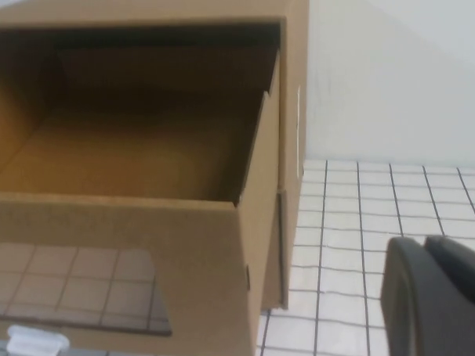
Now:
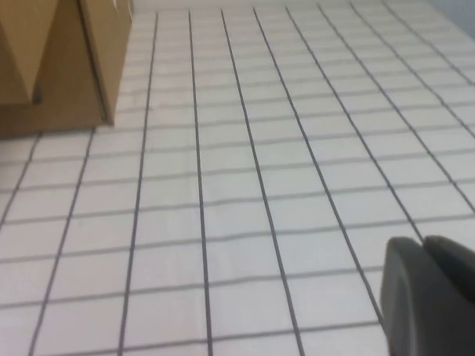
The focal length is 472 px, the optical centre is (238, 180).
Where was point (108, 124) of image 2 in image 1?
[283, 307]
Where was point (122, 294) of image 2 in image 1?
out of view
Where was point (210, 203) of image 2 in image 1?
out of view
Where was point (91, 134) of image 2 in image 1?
[267, 314]
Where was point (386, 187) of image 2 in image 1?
out of view
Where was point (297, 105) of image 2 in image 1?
hidden
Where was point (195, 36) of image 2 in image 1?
[364, 203]
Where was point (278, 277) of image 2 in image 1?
out of view
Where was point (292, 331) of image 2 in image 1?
out of view
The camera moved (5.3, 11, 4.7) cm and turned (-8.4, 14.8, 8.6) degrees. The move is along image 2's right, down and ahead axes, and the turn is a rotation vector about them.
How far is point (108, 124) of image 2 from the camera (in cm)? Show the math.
In image 1: (283, 307)
Lens distortion: small
With the camera's turn undone = (283, 307) rotated by (8.4, -14.8, -8.6) degrees = (174, 237)
Parallax in y = 237 - 124 = 113 px
Pixels from centre = 237 - 180 = 57 px
Depth = (focal length * move down - pixels from centre * move ahead) / parallax = (472 * 11 - 57 * 4.7) / 113 = (5192 - 267.9) / 113 = 4924.1 / 113 = 43.6 cm
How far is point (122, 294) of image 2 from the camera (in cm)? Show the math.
In image 1: out of view, so can't triangulate
Depth by eye ≈ 28.8 cm
